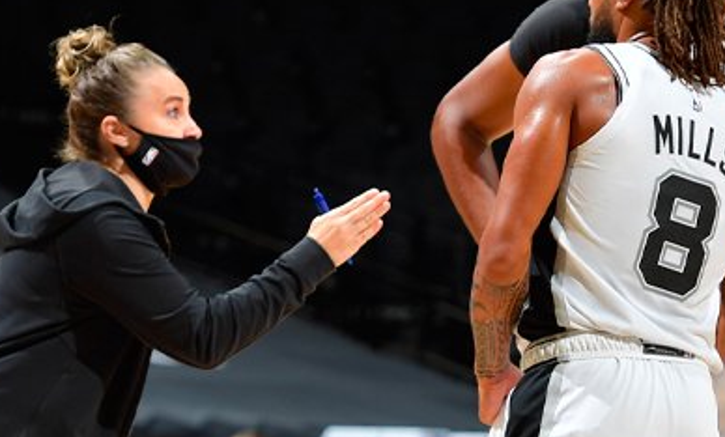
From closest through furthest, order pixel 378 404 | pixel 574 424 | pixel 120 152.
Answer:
pixel 574 424, pixel 120 152, pixel 378 404

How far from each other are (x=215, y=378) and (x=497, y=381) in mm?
21408

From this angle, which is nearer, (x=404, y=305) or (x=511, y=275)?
(x=511, y=275)

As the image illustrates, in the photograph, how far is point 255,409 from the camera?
27.9 metres

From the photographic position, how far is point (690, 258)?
22.9ft

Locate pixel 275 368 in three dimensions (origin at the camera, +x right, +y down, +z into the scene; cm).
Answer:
(-66, 114, 2911)

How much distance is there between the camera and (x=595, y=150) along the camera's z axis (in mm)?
6885

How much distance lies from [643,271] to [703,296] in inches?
7.5

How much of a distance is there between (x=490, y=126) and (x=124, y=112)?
1063 mm

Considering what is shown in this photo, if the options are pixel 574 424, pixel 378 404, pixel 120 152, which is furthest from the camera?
pixel 378 404

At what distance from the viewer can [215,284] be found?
2943 centimetres

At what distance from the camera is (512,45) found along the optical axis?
28.5ft

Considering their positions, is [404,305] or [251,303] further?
[404,305]

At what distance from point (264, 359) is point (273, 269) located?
21349mm

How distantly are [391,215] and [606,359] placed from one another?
926 inches

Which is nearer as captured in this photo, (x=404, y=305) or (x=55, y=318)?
(x=55, y=318)

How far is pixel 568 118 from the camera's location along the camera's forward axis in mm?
6861

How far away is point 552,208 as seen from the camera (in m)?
7.05

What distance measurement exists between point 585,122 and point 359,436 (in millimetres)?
13886

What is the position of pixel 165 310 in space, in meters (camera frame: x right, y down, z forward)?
(-0.40, 0.19, 7.66)

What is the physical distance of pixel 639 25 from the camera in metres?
7.17

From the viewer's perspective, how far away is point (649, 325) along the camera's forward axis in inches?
271

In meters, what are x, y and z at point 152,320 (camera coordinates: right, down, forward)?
(-0.42, 0.20, 7.66)
